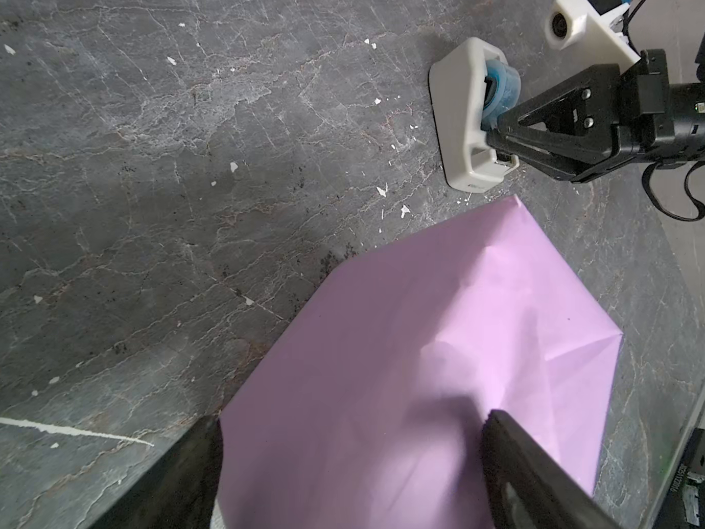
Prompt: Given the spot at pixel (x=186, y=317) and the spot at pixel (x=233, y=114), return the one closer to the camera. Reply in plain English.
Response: That's the spot at pixel (x=186, y=317).

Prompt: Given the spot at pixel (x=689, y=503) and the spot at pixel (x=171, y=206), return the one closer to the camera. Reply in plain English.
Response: That's the spot at pixel (x=171, y=206).

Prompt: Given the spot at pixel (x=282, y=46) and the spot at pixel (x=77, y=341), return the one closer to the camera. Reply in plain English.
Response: That's the spot at pixel (x=77, y=341).

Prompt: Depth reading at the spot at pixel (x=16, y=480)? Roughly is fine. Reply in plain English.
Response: It's about 14 centimeters away.

